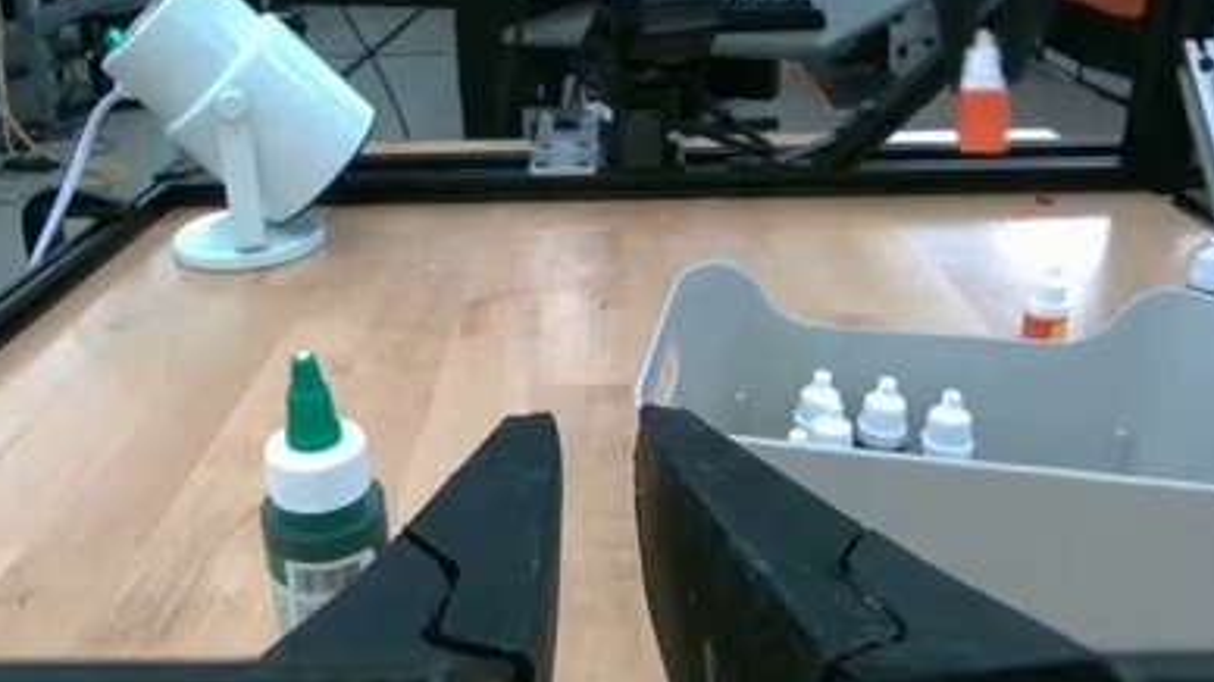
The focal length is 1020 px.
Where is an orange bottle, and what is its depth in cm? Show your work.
Pixel: (980, 79)
Edges: (984, 29), (984, 154)
Size in pixels = 154 - 29 = 125 px
Physical size ~ 5.2 cm
Distance from the camera = focal length * physical size / size in pixels = 1020 * 5.2 / 125 = 42.4 cm
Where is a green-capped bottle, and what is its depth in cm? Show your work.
Pixel: (330, 502)
Edges: (267, 491), (383, 491)
Size in pixels = 383 - 267 = 116 px
Physical size ~ 3.2 cm
Distance from the camera = focal length * physical size / size in pixels = 1020 * 3.2 / 116 = 28.1 cm
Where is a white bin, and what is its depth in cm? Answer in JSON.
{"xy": [1121, 517], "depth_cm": 26.9}
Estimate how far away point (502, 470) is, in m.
0.087
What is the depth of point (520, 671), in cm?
5.8
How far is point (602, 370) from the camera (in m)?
0.502
